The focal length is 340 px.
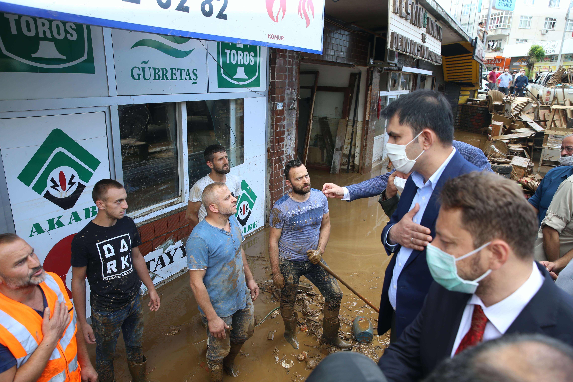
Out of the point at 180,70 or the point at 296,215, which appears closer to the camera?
the point at 296,215

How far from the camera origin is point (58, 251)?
3.12m

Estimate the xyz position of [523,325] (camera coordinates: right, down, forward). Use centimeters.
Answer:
(77, 44, 110)

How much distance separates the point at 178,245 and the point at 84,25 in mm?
2647

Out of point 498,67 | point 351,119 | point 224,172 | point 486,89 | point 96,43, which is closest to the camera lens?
point 96,43

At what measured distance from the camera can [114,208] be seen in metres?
2.58

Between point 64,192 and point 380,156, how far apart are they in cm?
935

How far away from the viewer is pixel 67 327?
1.94 m

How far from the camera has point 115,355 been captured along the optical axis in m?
2.84

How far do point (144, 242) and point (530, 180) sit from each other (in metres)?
7.50

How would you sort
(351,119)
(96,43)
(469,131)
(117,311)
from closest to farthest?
1. (117,311)
2. (96,43)
3. (351,119)
4. (469,131)

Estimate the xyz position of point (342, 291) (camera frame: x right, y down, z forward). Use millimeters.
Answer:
(742, 1333, 4441)

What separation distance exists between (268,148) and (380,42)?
5.01m

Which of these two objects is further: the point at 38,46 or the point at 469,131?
the point at 469,131

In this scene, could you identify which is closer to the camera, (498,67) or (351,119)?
(351,119)

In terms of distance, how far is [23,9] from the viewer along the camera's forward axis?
1.54 metres

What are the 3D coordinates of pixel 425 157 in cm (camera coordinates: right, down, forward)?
(80, -19, 193)

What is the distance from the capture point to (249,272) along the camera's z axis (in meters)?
3.15

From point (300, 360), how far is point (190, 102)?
331cm

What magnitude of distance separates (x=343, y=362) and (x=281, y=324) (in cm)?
312

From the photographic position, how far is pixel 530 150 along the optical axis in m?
11.5

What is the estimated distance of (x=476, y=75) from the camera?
15.5 meters

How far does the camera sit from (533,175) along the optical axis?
768 centimetres
